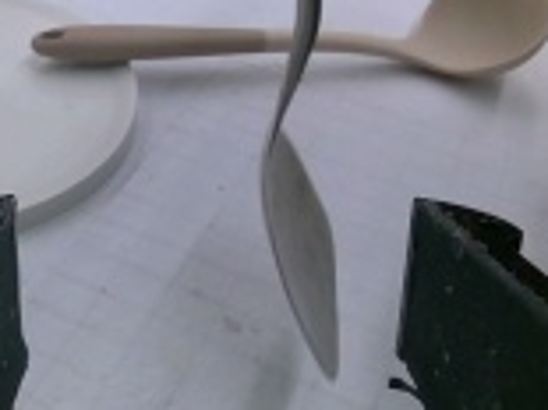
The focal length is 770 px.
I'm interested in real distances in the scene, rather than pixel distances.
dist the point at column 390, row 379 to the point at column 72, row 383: 12.6 cm
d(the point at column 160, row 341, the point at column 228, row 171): 11.2 cm
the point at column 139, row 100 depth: 41.8 cm
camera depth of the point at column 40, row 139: 36.4 cm
